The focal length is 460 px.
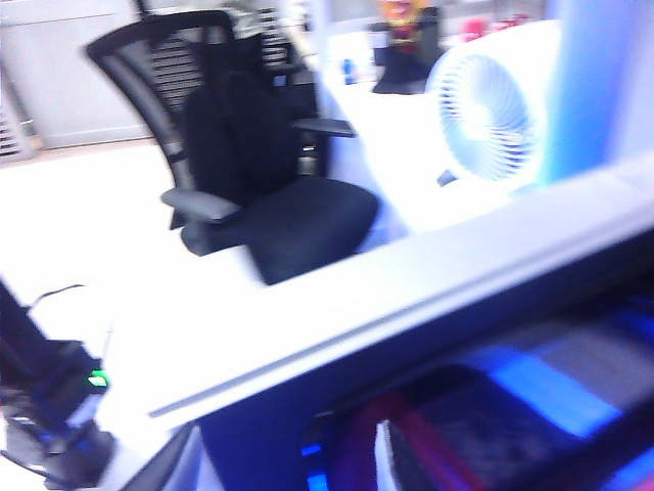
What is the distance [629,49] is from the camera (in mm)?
325

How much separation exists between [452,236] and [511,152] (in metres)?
0.429

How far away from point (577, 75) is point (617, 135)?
60 mm

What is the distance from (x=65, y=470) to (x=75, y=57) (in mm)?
2686

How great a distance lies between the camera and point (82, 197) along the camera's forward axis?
7.446 feet

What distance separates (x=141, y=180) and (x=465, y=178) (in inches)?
82.74

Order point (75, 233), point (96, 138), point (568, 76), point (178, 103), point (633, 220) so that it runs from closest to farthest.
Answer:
point (633, 220) < point (568, 76) < point (178, 103) < point (75, 233) < point (96, 138)

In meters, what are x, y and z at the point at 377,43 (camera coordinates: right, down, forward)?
(0.116, -0.521, 1.214)

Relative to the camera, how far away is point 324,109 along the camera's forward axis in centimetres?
139.2

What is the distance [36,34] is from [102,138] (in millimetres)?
614

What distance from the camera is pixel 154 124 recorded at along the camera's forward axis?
114.5 centimetres

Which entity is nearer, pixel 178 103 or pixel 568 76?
pixel 568 76

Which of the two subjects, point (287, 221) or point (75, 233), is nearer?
point (287, 221)

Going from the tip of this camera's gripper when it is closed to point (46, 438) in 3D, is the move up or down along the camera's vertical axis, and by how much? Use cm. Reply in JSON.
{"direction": "down", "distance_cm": 12.0}

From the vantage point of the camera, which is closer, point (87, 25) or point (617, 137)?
point (617, 137)

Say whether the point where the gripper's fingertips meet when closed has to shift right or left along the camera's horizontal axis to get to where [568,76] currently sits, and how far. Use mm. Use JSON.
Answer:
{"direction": "right", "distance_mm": 179}

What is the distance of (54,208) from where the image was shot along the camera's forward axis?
2.215 metres

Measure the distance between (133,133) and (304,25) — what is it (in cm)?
140.1

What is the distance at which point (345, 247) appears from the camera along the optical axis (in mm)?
1171

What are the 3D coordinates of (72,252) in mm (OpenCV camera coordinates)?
(-1053, 33, 1887)

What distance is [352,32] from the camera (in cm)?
126.7

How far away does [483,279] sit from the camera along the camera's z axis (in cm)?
15.3

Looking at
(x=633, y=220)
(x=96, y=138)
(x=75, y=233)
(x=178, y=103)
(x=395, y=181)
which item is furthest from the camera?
(x=96, y=138)

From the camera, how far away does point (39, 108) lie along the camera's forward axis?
104.46 inches

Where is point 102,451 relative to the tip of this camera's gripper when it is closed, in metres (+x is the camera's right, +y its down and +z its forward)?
(-0.202, 0.153, 0.332)

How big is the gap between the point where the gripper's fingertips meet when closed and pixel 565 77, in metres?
0.340

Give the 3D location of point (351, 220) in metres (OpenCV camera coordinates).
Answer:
(0.047, -0.061, 1.197)
